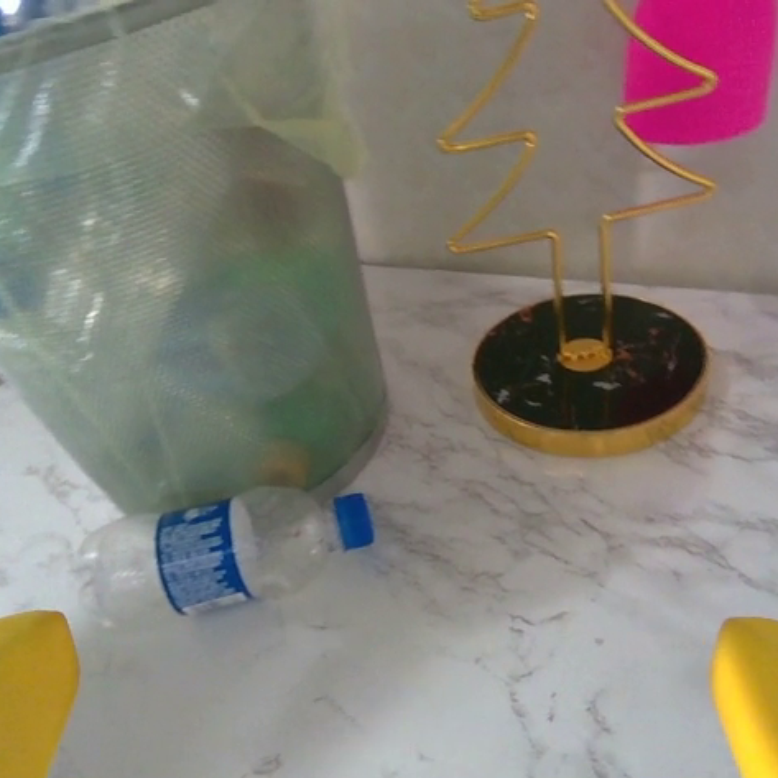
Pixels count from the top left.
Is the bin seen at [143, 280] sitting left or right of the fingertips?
left

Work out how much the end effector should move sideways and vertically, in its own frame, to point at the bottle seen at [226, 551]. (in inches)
3.4 inches to the left, then 5.4 inches down

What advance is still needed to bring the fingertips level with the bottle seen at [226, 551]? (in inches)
roughly 7.9 inches

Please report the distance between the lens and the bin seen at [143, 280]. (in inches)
roughly 11.1 inches

